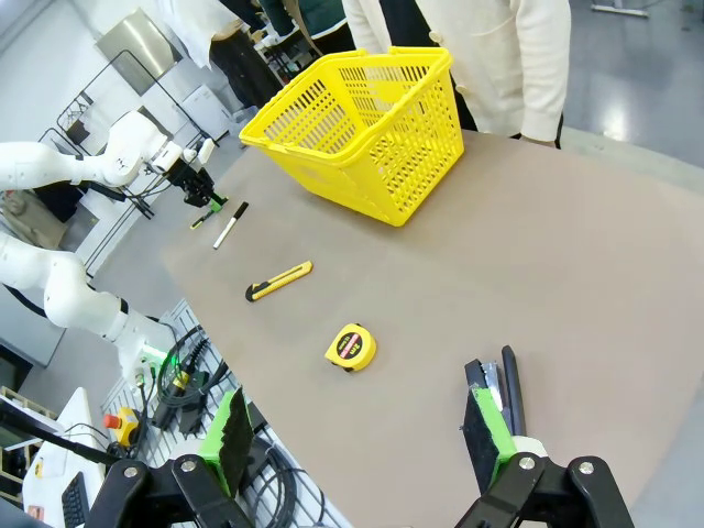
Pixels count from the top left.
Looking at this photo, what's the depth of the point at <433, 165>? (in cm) Approx. 59.7 cm
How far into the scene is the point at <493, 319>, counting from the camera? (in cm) Approx. 46.2 cm
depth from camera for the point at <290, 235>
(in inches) Approx. 30.2 in
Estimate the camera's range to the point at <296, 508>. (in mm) Approx. 591 mm
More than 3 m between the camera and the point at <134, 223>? Yes
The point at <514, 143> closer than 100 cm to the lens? Yes
